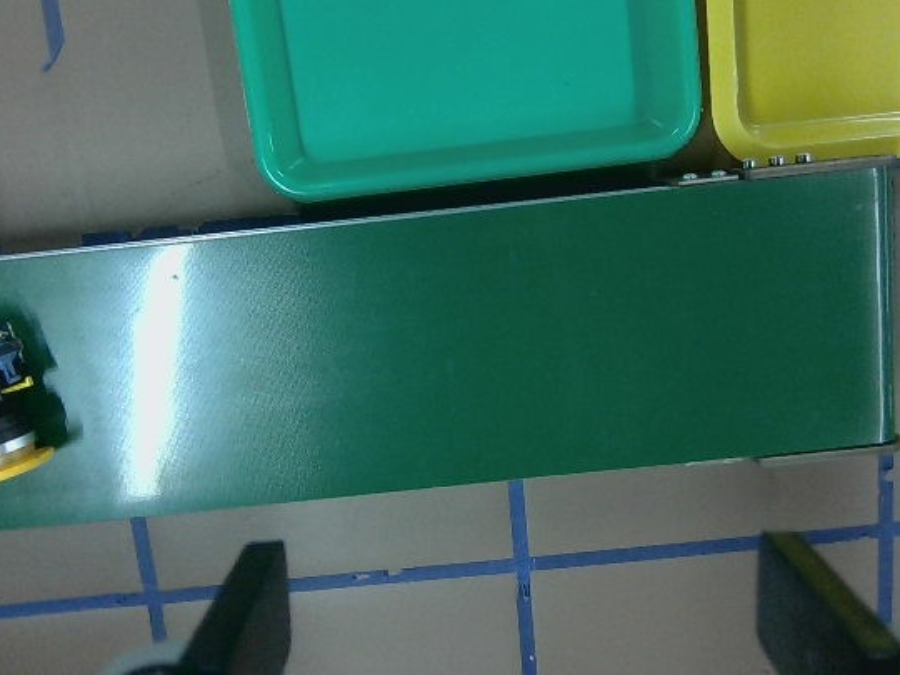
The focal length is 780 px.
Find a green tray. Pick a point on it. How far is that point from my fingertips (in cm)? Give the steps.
Where the fingertips would meet: at (516, 554), depth ≈ 16.0 cm
Green tray: at (444, 29), depth ≈ 44.9 cm
Forward = object depth - fingertip depth = 44.9 - 16.0 = 28.9 cm
Right of the fingertips ≈ -2.1 cm
Down from the fingertips ≈ -20.0 cm
Straight-line distance = √(forward² + right² + down²) = √(28.9² + (-2.1)² + (-20.0)²) = 35.2 cm
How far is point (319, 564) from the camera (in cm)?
50.8
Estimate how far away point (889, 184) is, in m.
0.398
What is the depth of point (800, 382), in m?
0.412
